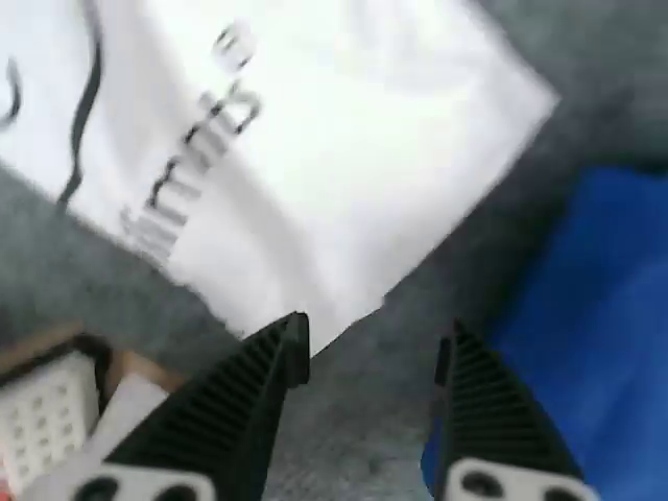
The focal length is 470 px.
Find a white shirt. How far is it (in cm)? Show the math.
Pixel: (314, 137)
Endpoints: (23, 176), (502, 176)
Apparent size = 502 - 23 = 479 px
True size: about 18.1 cm
Depth = focal length * true size / apparent size = 470 * 18.1 / 479 = 17.8 cm
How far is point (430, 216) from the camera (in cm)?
19.3
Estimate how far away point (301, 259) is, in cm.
19.3
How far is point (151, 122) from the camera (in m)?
0.169
